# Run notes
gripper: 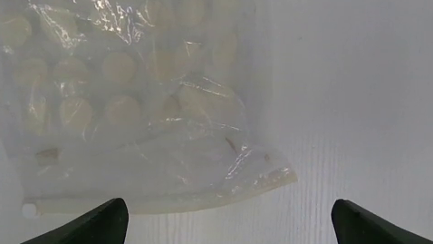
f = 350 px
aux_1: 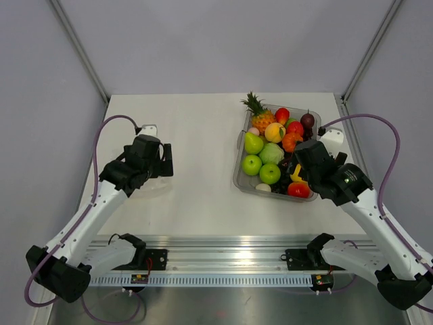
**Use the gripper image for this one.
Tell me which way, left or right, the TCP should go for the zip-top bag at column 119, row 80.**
left

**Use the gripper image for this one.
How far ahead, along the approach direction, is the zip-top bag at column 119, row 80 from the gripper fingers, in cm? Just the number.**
18.9

